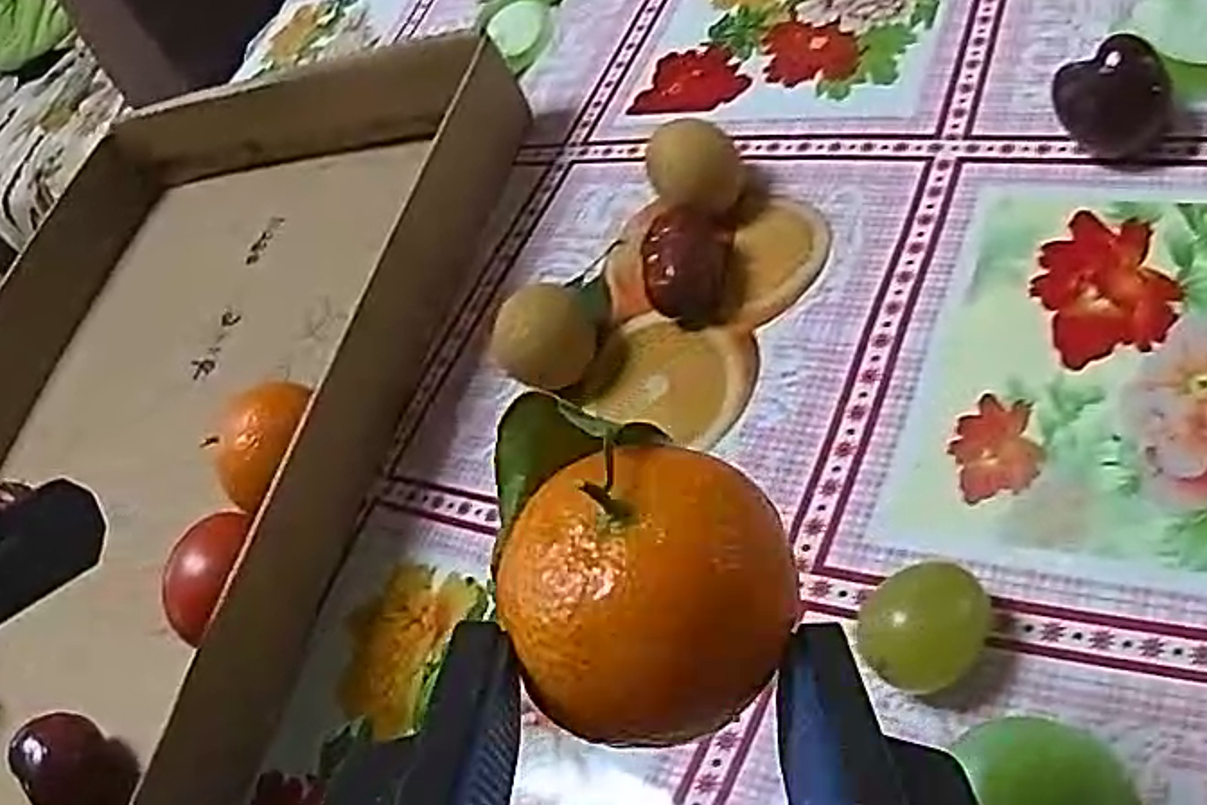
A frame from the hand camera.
Question: I'm wondering whether the small orange at pixel <645, 581> is less wide than 5.4 centimeters.
Answer: yes

Question: what is distance of the small orange at pixel <645, 581> to the camera
Answer in a sentence.
Answer: I'd estimate 10.6 centimeters.

Question: Find the depth of the green grape at pixel <925, 622>. Answer in a sentence.
Answer: That's 18.2 centimeters.

